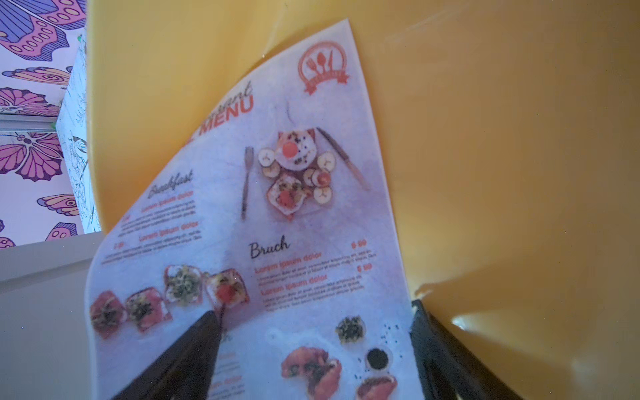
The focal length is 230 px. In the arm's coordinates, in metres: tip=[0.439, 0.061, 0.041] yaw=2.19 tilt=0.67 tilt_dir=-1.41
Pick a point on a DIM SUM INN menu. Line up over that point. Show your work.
DIM SUM INN menu: at (258, 229)
Where the gripper would land: (315, 324)
Error right in the image ≈ -0.023 m
Error up in the image ≈ 0.037 m
Image right, in the arm's axes = (cos(yaw), sin(yaw)) = (cos(2.19), sin(2.19)) = (-0.580, 0.814)
Image up, in the arm's axes = (-sin(yaw), cos(yaw)) = (-0.814, -0.580)
Move = error right × image right + error up × image up = -0.023 × (-0.580, 0.814) + 0.037 × (-0.814, -0.580) = (-0.017, -0.040) m
New position = tip + move = (0.439, 0.061) + (-0.017, -0.040) = (0.422, 0.021) m
Distance to move = √((-0.017)² + (-0.040)²) = 0.043 m
Lined up before moving (within 0.02 m)? 0.043 ≥ 0.02, so no
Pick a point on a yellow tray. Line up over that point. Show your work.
Yellow tray: at (503, 86)
Where the gripper would land: (315, 324)
Error right in the image ≈ 0.052 m
Error up in the image ≈ 0.085 m
Image right, in the arm's axes = (cos(yaw), sin(yaw)) = (cos(2.19), sin(2.19)) = (-0.580, 0.814)
Image up, in the arm's axes = (-sin(yaw), cos(yaw)) = (-0.814, -0.580)
Move = error right × image right + error up × image up = 0.052 × (-0.580, 0.814) + 0.085 × (-0.814, -0.580) = (-0.099, -0.007) m
New position = tip + move = (0.439, 0.061) + (-0.099, -0.007) = (0.340, 0.054) m
Distance to move = √((-0.099)² + (-0.007)²) = 0.099 m
Lined up before moving (within 0.02 m)? 0.099 ≥ 0.02, so no
